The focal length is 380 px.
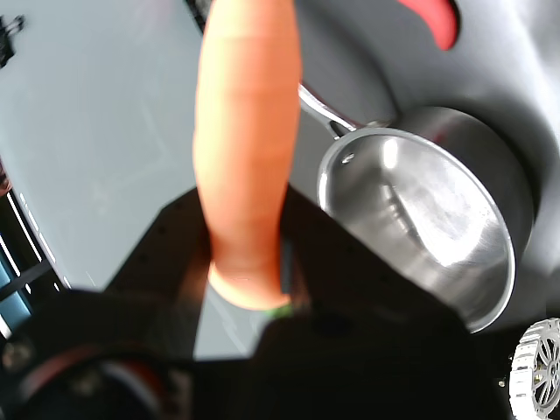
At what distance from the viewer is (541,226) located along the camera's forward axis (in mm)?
282

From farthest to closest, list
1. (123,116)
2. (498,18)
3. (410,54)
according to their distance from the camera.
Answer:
(123,116), (410,54), (498,18)

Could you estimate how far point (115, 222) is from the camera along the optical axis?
2.106ft

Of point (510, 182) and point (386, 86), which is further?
point (386, 86)

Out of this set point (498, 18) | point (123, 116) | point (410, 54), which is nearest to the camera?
point (498, 18)

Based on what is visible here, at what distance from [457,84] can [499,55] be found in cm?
5.7

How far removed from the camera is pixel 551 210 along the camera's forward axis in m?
0.265

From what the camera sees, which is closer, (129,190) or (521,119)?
(521,119)

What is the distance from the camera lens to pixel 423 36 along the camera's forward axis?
11.40 inches

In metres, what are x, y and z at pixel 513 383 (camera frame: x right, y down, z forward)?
(0.231, 0.164, 0.261)

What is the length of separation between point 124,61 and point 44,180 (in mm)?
247

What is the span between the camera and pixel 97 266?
65.1 centimetres

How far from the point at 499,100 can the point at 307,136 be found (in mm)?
276

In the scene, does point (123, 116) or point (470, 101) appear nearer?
point (470, 101)

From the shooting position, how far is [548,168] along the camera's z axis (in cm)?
25.2

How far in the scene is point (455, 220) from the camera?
36.5cm

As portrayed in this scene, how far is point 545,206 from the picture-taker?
10.60 inches

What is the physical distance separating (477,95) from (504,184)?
9.6 centimetres

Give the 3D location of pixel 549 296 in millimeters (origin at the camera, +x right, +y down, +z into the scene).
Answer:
(298, 90, 298)

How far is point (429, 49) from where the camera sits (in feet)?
0.962

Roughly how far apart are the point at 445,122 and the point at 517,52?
9.5cm

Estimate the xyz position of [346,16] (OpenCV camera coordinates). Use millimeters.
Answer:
(78, -204, 342)

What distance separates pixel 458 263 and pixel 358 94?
0.721 ft
